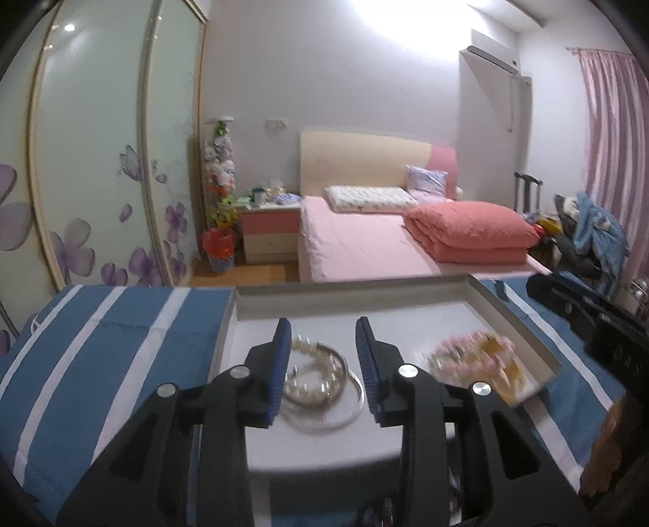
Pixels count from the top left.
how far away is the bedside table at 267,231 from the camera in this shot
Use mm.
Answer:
Approximately 1828 mm.
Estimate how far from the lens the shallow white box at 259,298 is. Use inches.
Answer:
That's 11.0 in.
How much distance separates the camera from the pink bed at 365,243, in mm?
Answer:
The depth is 1253 mm.
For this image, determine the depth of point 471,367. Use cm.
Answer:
About 17.7 cm.
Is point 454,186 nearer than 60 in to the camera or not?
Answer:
No
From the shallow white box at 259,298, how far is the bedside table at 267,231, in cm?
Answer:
roughly 161.2 cm
